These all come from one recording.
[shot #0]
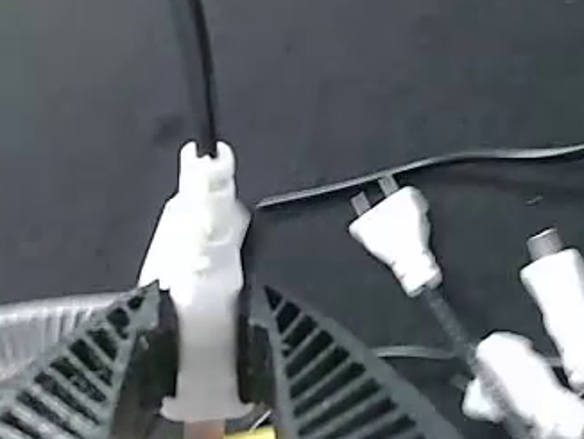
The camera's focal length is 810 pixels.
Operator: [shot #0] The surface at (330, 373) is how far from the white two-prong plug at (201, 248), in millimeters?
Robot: approximately 27 millimeters
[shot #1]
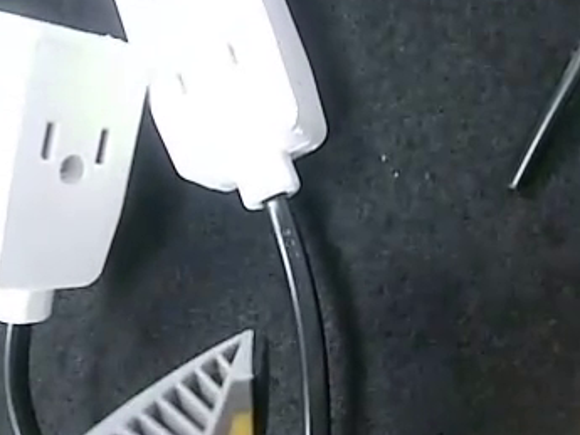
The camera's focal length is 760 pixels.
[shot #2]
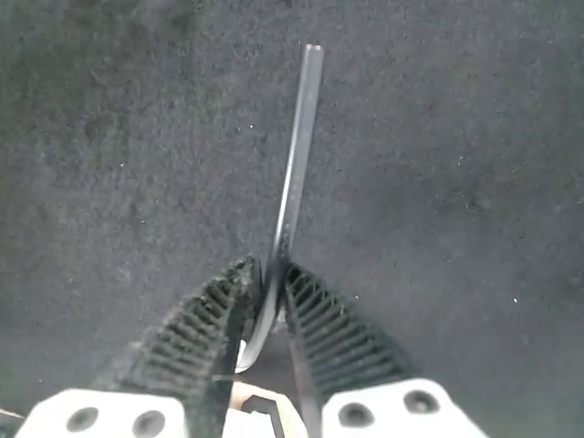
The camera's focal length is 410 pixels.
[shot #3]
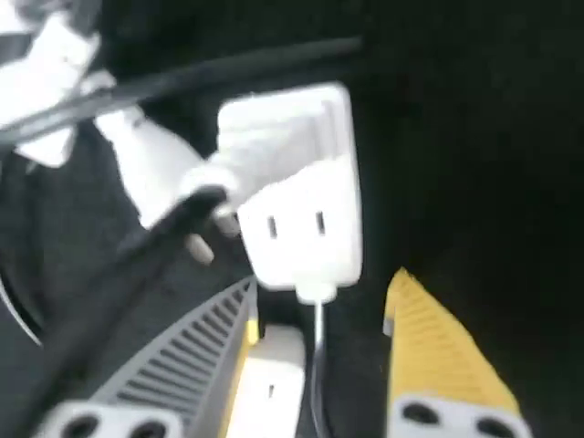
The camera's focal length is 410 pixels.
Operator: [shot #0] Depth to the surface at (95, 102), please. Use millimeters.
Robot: approximately 427 millimeters
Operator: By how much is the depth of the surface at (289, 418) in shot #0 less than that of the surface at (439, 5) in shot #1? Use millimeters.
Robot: 52 millimeters
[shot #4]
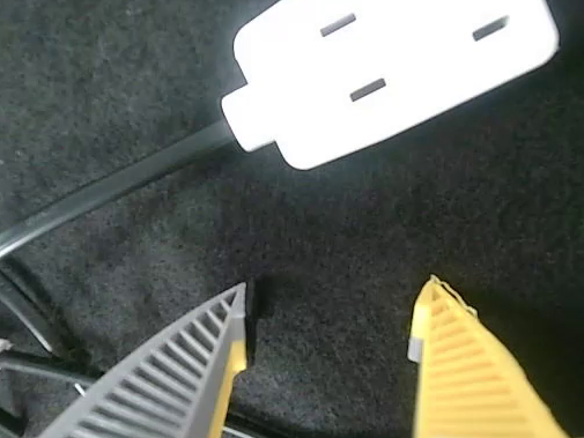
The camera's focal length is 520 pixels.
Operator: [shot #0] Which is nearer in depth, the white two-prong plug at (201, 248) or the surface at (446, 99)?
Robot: the white two-prong plug at (201, 248)
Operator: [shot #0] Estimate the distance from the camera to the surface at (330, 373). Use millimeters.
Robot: approximately 110 millimeters
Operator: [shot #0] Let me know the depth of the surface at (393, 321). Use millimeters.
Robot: approximately 276 millimeters
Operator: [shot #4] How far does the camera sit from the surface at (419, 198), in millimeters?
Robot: approximately 117 millimeters
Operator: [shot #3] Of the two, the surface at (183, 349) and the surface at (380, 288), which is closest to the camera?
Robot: the surface at (183, 349)
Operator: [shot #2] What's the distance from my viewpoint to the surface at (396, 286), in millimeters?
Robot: approximately 202 millimeters
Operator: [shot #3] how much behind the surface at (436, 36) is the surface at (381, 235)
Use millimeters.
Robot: approximately 20 millimeters
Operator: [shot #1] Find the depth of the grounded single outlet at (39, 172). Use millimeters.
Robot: approximately 148 millimeters
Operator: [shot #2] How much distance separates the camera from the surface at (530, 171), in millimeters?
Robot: approximately 189 millimeters
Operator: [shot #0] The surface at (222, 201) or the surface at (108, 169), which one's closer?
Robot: the surface at (222, 201)
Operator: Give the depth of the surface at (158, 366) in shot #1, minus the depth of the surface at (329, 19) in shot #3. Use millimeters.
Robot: 63 millimeters
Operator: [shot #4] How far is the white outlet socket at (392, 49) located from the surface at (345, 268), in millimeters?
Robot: approximately 52 millimeters
